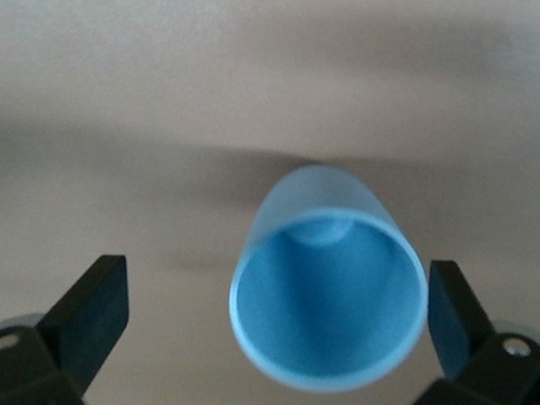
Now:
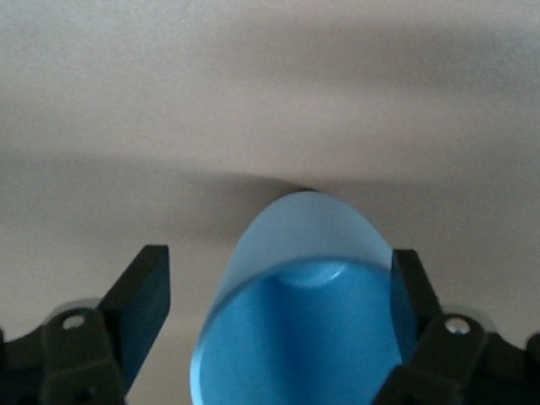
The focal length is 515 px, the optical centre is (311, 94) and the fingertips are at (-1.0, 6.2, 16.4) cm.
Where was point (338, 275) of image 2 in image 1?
[344, 233]
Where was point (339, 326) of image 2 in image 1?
[347, 273]
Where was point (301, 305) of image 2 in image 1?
[313, 256]
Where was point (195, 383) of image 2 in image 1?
[234, 319]
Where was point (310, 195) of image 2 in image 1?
[319, 168]
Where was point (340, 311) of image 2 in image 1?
[348, 262]
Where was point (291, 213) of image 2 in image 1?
[303, 184]
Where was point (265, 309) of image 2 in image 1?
[282, 260]
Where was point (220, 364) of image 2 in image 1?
[250, 304]
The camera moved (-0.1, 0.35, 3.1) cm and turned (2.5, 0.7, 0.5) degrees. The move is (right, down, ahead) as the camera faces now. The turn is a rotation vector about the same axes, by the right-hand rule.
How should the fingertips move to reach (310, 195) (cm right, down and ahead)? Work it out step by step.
Match in image 1: (319, 168)
Lens distortion: small
Corrected for the turn = (319, 168) rotated by (-2.5, -0.7, -0.5) degrees = (313, 191)
Parallax in y = 191 − 195 = -4 px, too small to triangulate
Estimated depth ≈ 24.5 cm
Right of the camera = (x − centre x) × depth / focal length = (310 − 311) × 24.5 / 515 = 0.0 cm
Down from the camera = (y − centre y) × depth / focal length = (195 − 94) × 24.5 / 515 = 4.8 cm
Offset = (right, down, depth) − fingertips = (0.0, 4.8, 24.5) − (-1.0, 6.2, 16.4) = (1.0, -1.4, 8.1) cm
Is that point where the fingertips would close? no
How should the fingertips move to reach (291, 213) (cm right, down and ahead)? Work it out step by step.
Match in image 1: (303, 184)
Lens distortion: small
Corrected for the turn = (303, 184) rotated by (-2.5, -0.7, -0.5) degrees = (297, 207)
Parallax in x = 297 − 291 = 6 px, too small to triangulate
Estimated depth ≈ 21.8 cm
Right of the camera = (x − centre x) × depth / focal length = (291 − 311) × 21.8 / 515 = -0.8 cm
Down from the camera = (y − centre y) × depth / focal length = (213 − 94) × 21.8 / 515 = 5.0 cm
Offset = (right, down, depth) − fingertips = (-0.8, 5.0, 21.8) − (-1.0, 6.2, 16.4) = (0.2, -1.2, 5.4) cm
Is that point where the fingertips would close? no
